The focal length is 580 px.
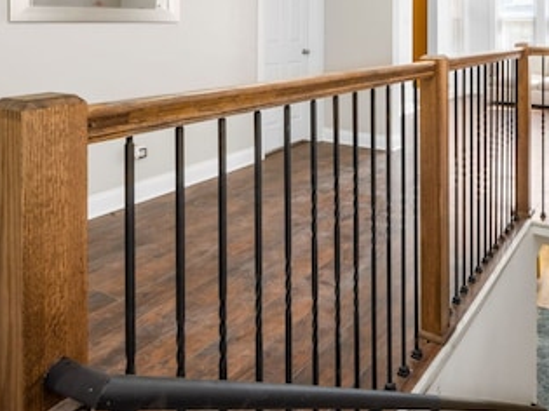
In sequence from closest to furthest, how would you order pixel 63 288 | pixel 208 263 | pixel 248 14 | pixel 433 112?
pixel 63 288 < pixel 433 112 < pixel 208 263 < pixel 248 14

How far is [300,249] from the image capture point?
3025 millimetres

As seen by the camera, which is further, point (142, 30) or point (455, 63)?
point (142, 30)

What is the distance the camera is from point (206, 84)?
14.7 ft

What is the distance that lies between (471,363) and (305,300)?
2.56 feet

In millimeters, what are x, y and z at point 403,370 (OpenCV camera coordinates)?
(458, 579, 2019)

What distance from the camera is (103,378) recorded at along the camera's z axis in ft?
2.65

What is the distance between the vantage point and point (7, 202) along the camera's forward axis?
2.61 feet

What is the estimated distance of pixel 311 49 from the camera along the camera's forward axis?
5.45 m

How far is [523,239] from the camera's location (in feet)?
10.4

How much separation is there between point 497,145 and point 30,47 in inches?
106

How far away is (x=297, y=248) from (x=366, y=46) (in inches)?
115

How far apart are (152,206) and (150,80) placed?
0.84 meters

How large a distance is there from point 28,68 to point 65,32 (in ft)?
1.04

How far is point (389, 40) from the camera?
5.11 metres

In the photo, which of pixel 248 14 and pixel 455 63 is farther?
pixel 248 14

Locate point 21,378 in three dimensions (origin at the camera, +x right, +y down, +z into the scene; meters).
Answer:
(-0.30, 0.21, 0.80)

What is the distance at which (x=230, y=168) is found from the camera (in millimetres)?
4815

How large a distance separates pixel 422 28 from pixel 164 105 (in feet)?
25.6

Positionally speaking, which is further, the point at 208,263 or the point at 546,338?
the point at 546,338

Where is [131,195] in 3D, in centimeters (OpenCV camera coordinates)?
(-22, -2, 97)

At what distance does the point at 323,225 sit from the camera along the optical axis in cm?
340

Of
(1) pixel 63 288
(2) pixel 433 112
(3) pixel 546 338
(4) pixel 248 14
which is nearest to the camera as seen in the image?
(1) pixel 63 288
